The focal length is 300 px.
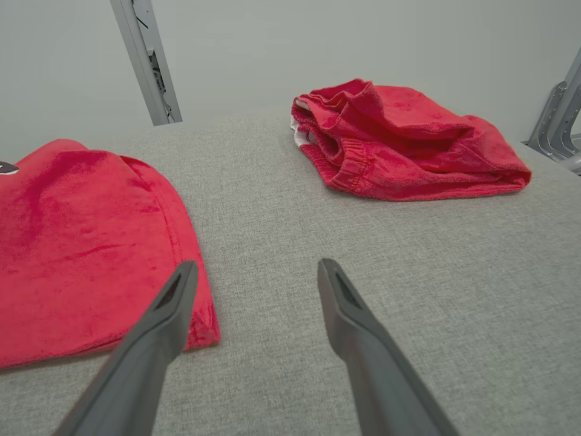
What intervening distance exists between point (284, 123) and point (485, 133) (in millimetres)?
194

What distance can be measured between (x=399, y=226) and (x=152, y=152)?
24.4 cm

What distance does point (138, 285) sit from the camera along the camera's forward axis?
0.152 metres

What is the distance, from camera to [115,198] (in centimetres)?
19.6

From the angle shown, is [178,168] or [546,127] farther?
[546,127]

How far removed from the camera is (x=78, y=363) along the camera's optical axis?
128 millimetres

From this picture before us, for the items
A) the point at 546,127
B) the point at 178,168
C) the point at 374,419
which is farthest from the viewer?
the point at 546,127

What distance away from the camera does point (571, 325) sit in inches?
6.03

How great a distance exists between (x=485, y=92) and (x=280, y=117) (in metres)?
0.694

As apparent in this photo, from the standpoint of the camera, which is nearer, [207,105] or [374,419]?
[374,419]

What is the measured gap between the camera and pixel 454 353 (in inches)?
5.61

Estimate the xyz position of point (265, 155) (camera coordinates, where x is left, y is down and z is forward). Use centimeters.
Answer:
(2.4, -5.8, 28.1)

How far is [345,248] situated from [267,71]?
0.590m

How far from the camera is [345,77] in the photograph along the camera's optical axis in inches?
28.04

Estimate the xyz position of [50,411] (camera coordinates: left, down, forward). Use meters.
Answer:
(0.108, 0.087, 0.113)

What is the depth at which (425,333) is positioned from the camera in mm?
148

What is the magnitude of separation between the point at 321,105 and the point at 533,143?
95.9 cm

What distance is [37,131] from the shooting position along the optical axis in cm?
59.6

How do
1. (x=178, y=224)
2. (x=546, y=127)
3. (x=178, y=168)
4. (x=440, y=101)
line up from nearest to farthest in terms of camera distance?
1. (x=178, y=224)
2. (x=178, y=168)
3. (x=440, y=101)
4. (x=546, y=127)

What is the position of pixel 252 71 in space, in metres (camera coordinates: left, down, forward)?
(0.084, -0.313, 0.657)

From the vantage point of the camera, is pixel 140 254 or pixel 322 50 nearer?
pixel 140 254

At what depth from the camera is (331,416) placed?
118 mm

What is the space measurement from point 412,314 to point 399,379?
103 millimetres
